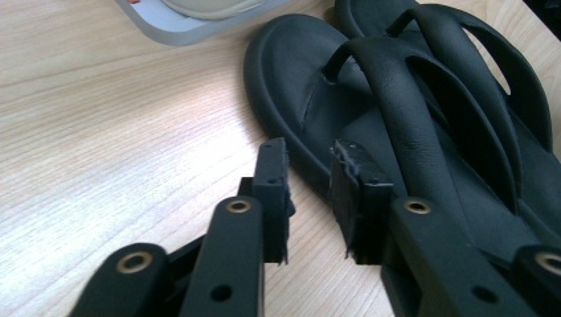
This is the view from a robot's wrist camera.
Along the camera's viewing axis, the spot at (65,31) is 16.6 cm out.
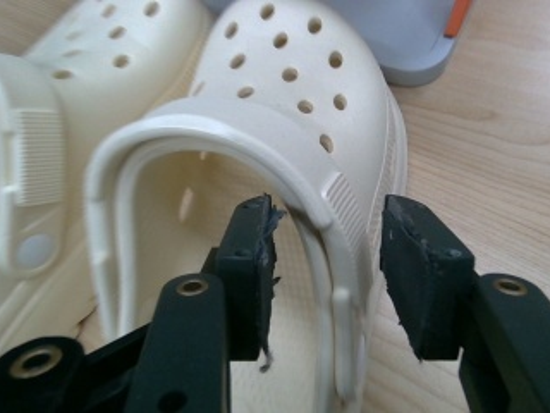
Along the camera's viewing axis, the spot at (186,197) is 19.2 cm out.
